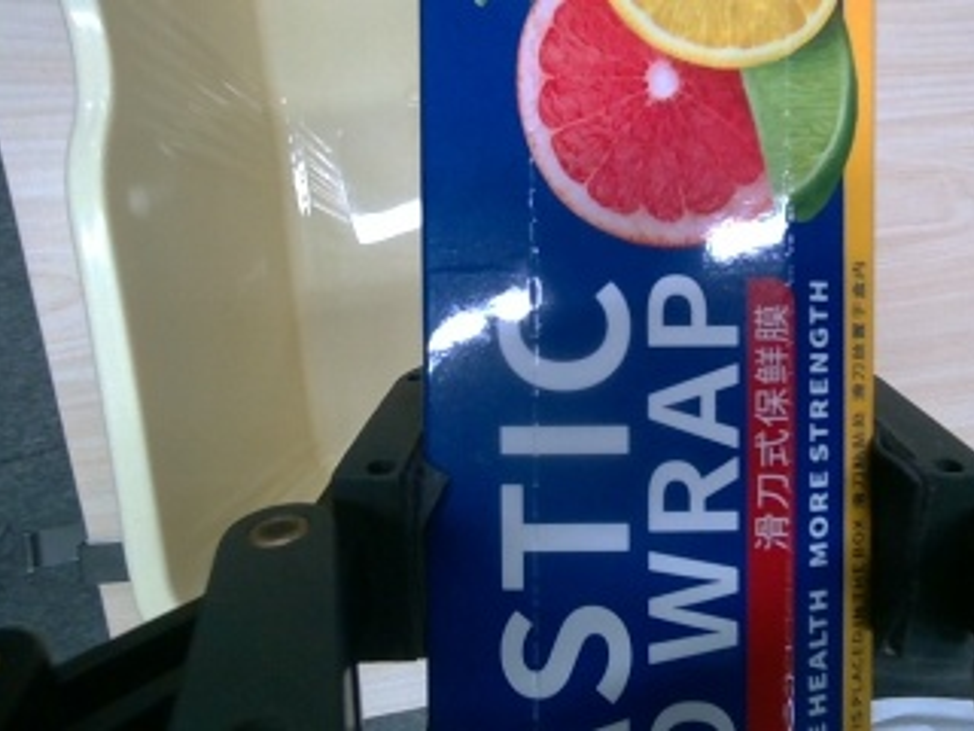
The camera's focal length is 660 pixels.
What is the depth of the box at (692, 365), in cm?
7.9
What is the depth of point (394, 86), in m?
0.323
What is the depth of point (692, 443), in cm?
7.9
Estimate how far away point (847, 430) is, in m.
0.080
